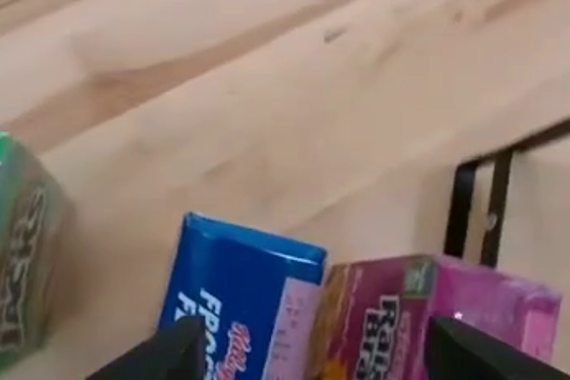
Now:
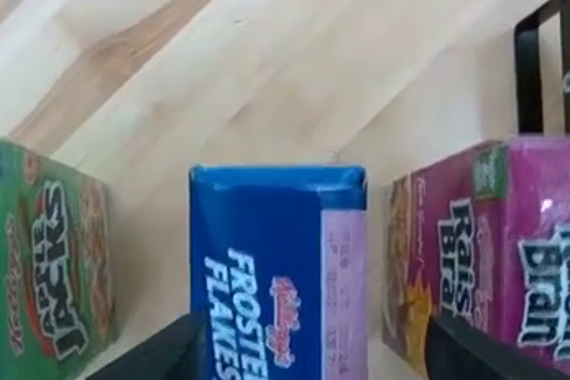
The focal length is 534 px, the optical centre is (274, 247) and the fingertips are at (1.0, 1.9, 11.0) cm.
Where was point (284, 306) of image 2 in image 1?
[236, 348]
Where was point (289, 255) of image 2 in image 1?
[251, 307]
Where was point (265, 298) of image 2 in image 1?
[222, 338]
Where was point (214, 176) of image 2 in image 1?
[204, 225]
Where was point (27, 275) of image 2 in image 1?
out of view
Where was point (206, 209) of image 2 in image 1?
[192, 252]
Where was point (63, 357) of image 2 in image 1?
[4, 350]
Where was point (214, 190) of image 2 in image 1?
[202, 236]
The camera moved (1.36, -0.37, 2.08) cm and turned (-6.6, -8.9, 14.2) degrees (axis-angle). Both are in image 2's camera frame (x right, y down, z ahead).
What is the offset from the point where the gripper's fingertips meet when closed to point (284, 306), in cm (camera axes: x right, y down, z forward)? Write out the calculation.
In image 1: (236, 348)
Lens distortion: small
With the camera's turn undone = (236, 348) rotated by (6.6, 8.9, -14.2) degrees = (336, 282)
Shift in x = 336 - 284 = 52 px
Pixels from centre = 336 - 274 = 62 px
Depth = (focal length · move right - pixels from centre · move ahead) / shift = (534 · 1.36 - 62 · 2.08) / 52 = (726.24 - 128.96) / 52 = 597.28 / 52 = 11.5 cm
Right of the camera = (x - centre x) · depth / focal length = (284 - 274) · 11.5 / 534 = 0.2 cm
Down from the camera = (y - centre y) · depth / focal length = (306 - 247) · 11.5 / 534 = 1.3 cm
Offset = (right, down, depth) - fingertips = (0.2, 1.3, 11.5) - (1.0, 1.9, 11.0) = (-0.8, -0.6, 0.5) cm
Is that point where the fingertips would close? maybe
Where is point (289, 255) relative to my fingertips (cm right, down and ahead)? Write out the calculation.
In image 1: (251, 307)
Lens distortion: small
With the camera's turn undone = (251, 307) rotated by (6.6, 8.9, -14.2) degrees = (341, 239)
Shift in x = 341 - 289 = 52 px
Pixels from centre = 341 - 274 = 67 px
Depth = (focal length · move right - pixels from centre · move ahead) / shift = (534 · 1.36 - 67 · 2.08) / 52 = (726.24 - 139.36) / 52 = 586.88 / 52 = 11.3 cm
Right of the camera = (x - centre x) · depth / focal length = (289 - 274) · 11.3 / 534 = 0.3 cm
Down from the camera = (y - centre y) · depth / focal length = (255 - 247) · 11.3 / 534 = 0.2 cm
Offset = (right, down, depth) - fingertips = (0.3, 0.2, 11.3) - (1.0, 1.9, 11.0) = (-0.7, -1.7, 0.3) cm
Is that point where the fingertips would close? maybe
